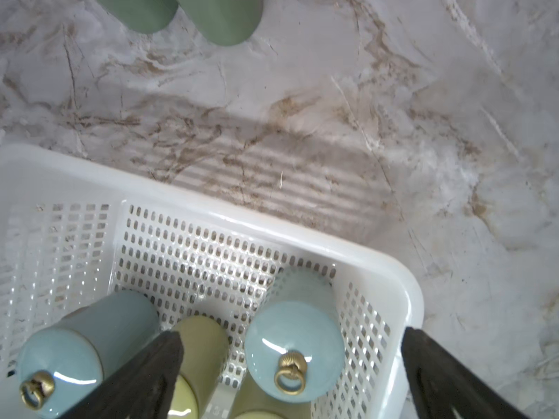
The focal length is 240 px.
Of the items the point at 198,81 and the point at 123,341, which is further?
the point at 198,81

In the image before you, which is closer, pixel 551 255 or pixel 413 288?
pixel 413 288

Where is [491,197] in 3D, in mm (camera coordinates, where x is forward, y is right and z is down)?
(238, 227, -12)

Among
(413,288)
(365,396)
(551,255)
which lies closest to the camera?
(413,288)

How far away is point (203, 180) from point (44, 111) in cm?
21.3

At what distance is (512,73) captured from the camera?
0.23 m

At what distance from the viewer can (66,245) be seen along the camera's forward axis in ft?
0.83

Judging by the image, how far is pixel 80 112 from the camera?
29.5cm

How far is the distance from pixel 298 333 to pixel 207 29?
27.9 cm

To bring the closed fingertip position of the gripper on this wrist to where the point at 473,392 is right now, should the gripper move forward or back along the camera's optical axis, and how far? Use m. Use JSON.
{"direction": "back", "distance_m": 0.035}

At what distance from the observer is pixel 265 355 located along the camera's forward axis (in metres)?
0.18

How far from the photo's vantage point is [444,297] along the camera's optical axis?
253 millimetres

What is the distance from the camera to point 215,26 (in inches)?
9.18

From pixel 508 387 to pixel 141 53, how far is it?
548 mm

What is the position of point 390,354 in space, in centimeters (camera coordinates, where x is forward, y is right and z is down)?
(16.9, 8.2, 9.9)

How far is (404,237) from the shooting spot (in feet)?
0.83

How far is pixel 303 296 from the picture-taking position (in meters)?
0.19

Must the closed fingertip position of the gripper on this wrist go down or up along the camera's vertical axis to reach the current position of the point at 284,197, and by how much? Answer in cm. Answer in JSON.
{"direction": "up", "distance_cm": 6.3}

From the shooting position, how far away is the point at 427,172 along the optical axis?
0.805ft

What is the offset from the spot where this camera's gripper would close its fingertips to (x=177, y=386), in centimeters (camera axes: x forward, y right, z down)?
(10.2, -8.9, 8.4)

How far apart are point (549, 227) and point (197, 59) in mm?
418

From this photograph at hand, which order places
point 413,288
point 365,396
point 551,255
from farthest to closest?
1. point 551,255
2. point 365,396
3. point 413,288

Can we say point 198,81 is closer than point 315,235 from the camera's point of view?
No

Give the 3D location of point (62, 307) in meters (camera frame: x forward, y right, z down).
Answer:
(0.268, -0.233, 0.099)

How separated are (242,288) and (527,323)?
32.0cm

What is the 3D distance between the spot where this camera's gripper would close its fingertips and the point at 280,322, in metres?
0.09

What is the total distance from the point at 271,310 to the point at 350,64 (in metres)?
0.24
